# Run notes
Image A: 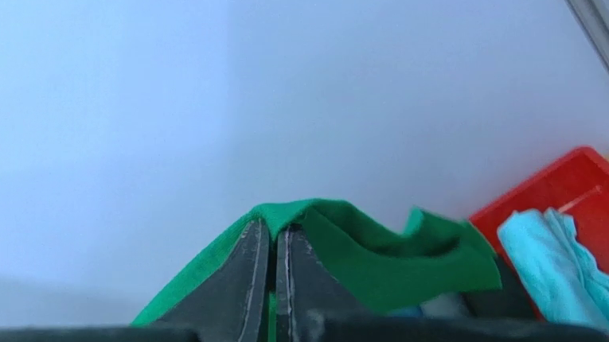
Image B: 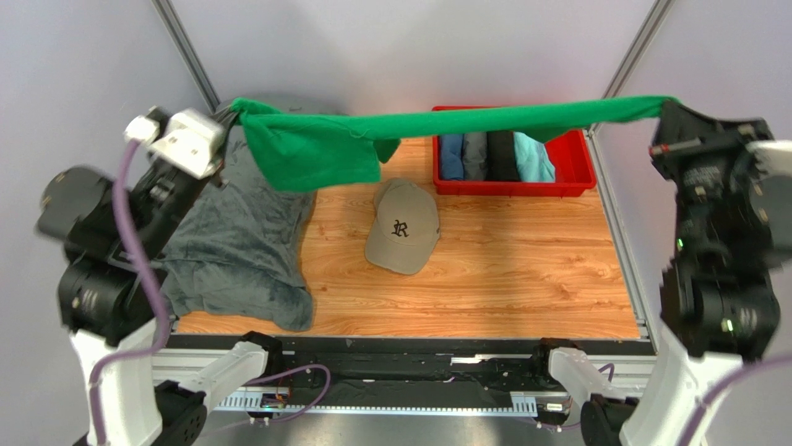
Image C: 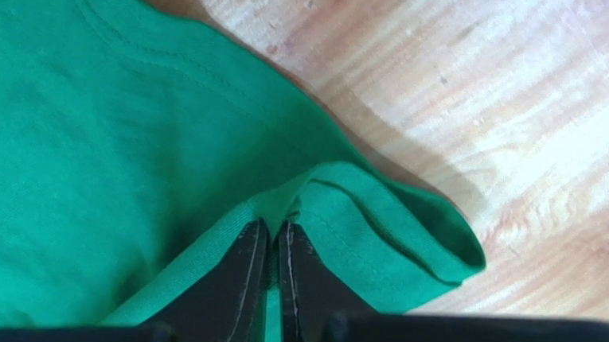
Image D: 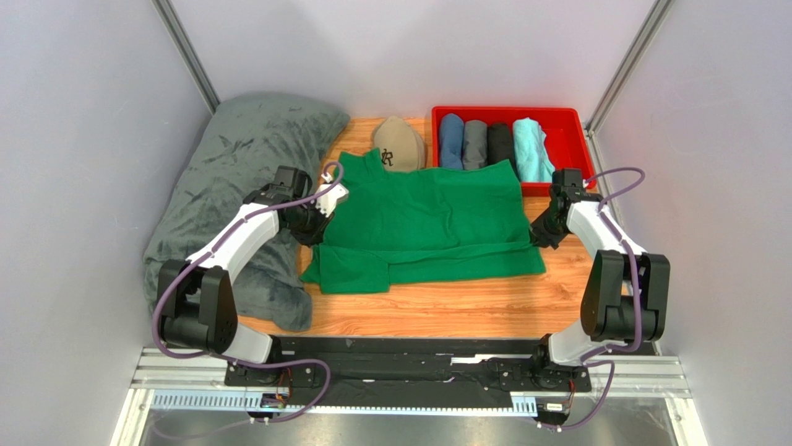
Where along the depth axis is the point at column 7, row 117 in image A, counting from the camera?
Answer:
715 millimetres
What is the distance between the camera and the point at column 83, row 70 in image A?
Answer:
692 millimetres
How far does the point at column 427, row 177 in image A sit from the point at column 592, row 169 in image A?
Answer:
232 millimetres
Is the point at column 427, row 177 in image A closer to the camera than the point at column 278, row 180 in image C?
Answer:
no
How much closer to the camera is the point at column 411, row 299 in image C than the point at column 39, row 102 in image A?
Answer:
503 millimetres
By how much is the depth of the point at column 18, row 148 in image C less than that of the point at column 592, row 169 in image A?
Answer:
573 millimetres
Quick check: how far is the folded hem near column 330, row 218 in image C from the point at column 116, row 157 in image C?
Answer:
85 millimetres
